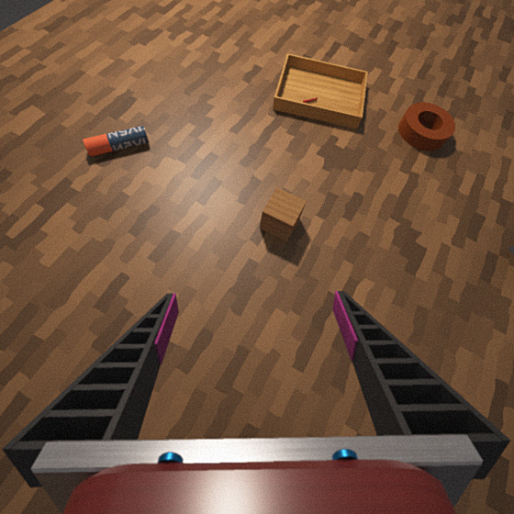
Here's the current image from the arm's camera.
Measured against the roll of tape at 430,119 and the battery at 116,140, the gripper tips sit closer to the battery.
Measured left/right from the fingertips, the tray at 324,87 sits 9.6 cm right.
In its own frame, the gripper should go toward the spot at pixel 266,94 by 1.7 cm right and 7.0 cm up.
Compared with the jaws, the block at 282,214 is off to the right.
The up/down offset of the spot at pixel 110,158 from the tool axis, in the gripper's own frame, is 0.8 cm up.
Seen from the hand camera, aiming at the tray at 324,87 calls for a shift up.
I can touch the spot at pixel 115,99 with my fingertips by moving 17.2 cm left, 6.4 cm up and 32.7 cm forward.
